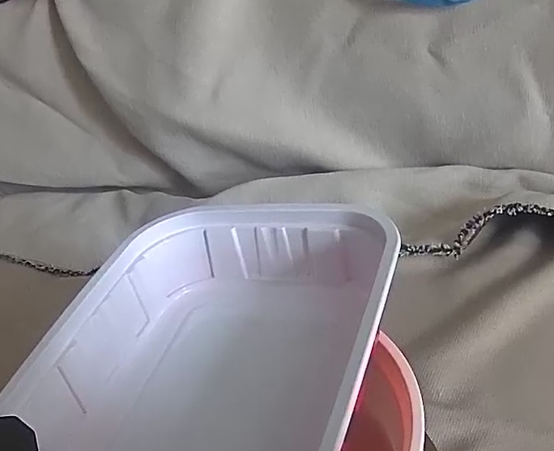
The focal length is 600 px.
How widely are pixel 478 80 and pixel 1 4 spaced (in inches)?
23.22

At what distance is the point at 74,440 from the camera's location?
0.584 feet

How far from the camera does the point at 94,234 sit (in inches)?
25.63

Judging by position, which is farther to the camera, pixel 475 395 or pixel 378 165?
pixel 378 165

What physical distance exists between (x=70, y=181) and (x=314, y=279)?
59.5 cm

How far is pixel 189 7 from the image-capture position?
56.3 cm

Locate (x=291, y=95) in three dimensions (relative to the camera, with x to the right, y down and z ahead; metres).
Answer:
(0.014, -0.127, 0.579)

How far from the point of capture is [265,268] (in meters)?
0.231

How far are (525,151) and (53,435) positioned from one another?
0.471m

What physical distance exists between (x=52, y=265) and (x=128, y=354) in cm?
44.7

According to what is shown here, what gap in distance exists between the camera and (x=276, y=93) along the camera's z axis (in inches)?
22.86

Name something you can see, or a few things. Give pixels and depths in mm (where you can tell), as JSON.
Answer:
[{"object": "grey blanket", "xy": [515, 122], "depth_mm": 507}, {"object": "pinkish-red bowl", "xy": [385, 430]}, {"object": "white rectangular tray", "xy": [207, 381], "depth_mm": 198}]

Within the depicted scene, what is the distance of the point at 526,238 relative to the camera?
0.461 metres

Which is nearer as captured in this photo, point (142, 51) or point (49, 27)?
point (142, 51)

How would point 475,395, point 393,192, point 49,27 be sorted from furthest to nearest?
point 49,27, point 393,192, point 475,395

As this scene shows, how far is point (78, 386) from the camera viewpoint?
7.35 inches

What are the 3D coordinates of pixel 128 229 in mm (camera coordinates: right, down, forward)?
(-161, 2, 644)

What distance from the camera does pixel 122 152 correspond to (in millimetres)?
690
